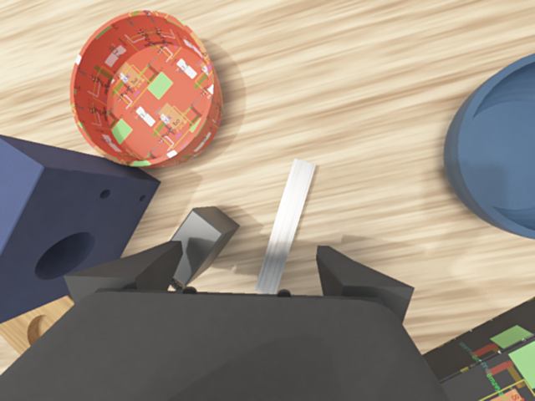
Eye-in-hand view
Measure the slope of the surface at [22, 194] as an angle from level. 0 degrees
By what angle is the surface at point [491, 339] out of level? 90 degrees
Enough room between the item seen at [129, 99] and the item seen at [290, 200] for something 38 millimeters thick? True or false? true
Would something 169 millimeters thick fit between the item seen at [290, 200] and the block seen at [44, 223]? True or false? false
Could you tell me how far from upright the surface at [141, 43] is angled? 10 degrees
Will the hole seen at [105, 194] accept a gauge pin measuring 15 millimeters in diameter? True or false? false
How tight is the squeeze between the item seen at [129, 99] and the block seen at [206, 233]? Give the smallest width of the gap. 39 millimeters
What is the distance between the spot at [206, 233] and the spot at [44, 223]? 81 millimeters
